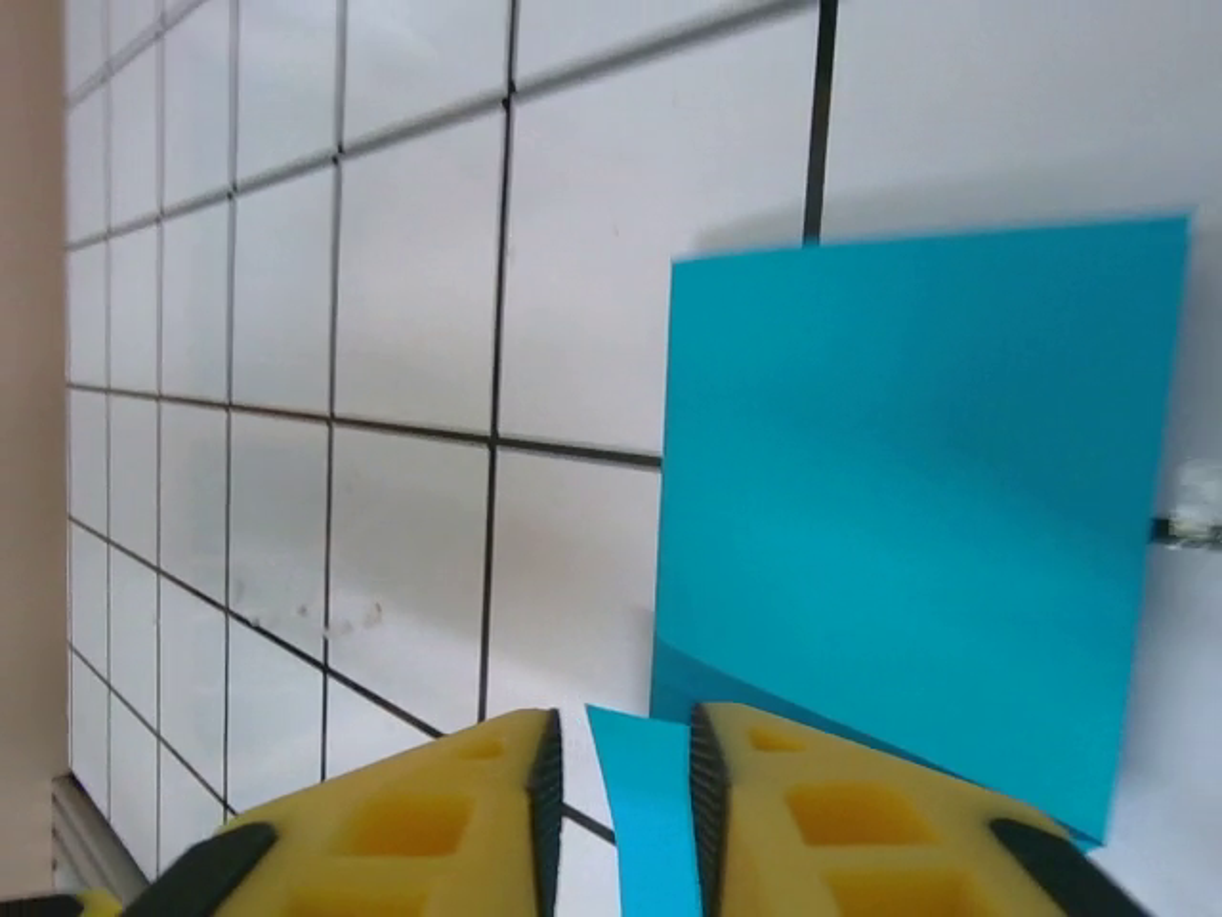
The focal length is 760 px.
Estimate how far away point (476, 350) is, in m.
0.232
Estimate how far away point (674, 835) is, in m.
0.175
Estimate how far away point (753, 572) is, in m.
0.163
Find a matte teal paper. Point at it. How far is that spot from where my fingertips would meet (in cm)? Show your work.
Where the fingertips would meet: at (627, 745), depth ~ 9.3 cm
Matte teal paper: at (913, 425), depth ~ 13.8 cm
Forward = object depth - fingertip depth = 13.8 - 9.3 = 4.5 cm
Right of the fingertips ~ 5.4 cm
Down from the fingertips ~ -4.2 cm
Distance = sqrt(forward**2 + right**2 + down**2) = sqrt(4.5**2 + 5.4**2 + (-4.2)**2) = 8.2 cm
